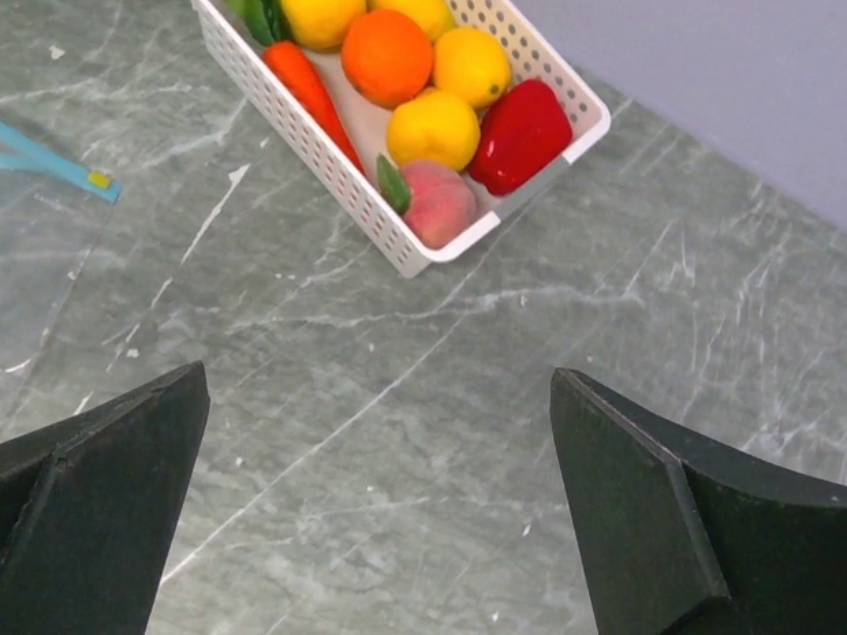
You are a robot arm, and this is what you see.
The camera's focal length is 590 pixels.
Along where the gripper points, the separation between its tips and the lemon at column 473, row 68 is 37.6 cm.
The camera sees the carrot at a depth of 46.7 cm.
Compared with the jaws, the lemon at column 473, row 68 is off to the right.
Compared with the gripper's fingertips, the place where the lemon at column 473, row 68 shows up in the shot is higher.
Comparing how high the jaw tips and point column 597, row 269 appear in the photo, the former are lower.
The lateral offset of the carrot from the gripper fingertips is 8.9 cm left.
